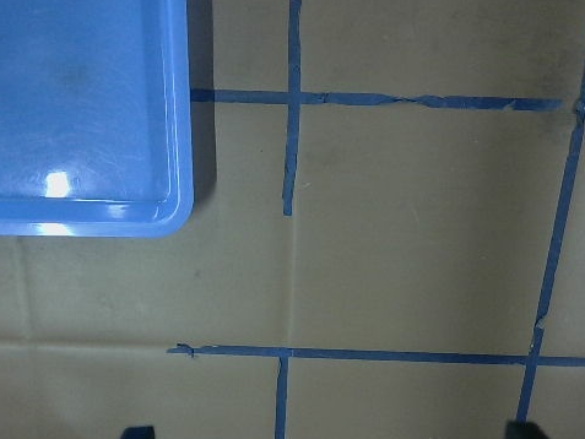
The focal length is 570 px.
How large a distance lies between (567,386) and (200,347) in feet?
1.18

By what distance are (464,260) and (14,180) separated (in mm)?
406

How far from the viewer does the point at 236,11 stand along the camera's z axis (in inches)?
17.74

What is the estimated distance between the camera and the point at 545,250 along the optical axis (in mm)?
510

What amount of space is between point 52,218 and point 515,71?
1.327ft

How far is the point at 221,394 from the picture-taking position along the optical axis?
0.56 metres

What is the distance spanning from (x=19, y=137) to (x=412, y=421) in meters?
0.46

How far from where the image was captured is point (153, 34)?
17.95 inches

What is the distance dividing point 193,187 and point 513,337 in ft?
1.08

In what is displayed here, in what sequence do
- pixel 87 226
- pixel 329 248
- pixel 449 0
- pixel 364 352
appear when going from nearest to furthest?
pixel 449 0 < pixel 87 226 < pixel 329 248 < pixel 364 352

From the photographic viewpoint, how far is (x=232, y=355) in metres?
0.55

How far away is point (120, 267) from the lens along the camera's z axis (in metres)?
0.52

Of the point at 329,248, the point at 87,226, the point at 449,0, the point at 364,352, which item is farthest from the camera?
the point at 364,352

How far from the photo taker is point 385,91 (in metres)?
0.47

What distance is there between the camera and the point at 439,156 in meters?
0.48

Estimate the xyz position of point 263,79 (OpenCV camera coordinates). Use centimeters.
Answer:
(-2.4, -11.5, 46.6)

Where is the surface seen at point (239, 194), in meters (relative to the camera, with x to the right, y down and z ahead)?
(-0.046, -0.022, 0.497)

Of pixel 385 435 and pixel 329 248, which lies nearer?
pixel 329 248

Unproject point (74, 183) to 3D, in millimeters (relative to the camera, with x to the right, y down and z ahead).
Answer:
(-191, -32, 495)

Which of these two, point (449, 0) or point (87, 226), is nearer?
point (449, 0)

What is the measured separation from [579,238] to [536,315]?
8.2 centimetres

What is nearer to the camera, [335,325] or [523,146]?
[523,146]

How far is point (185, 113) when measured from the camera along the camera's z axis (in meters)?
0.45
